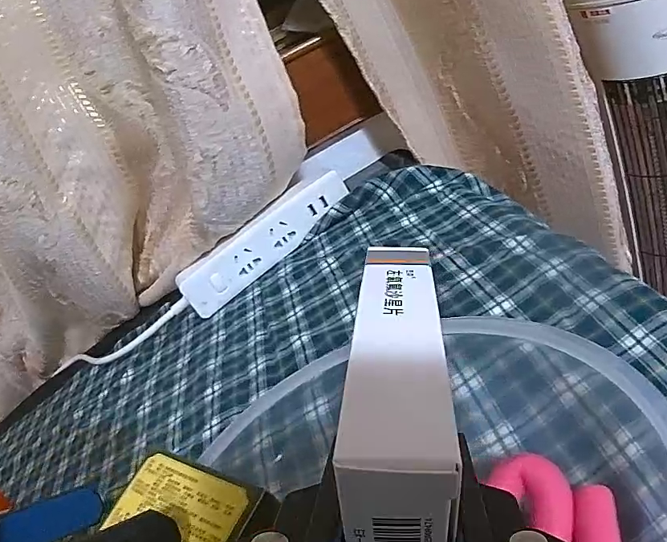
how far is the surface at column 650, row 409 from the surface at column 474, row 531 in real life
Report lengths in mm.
96 mm
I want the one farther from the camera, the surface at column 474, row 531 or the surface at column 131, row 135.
The surface at column 131, row 135
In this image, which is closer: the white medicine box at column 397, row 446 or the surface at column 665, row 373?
The white medicine box at column 397, row 446
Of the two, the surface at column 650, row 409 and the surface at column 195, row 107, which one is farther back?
The surface at column 195, row 107
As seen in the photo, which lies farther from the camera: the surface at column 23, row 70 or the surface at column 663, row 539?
The surface at column 23, row 70
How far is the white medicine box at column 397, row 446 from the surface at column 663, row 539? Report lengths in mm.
119 mm
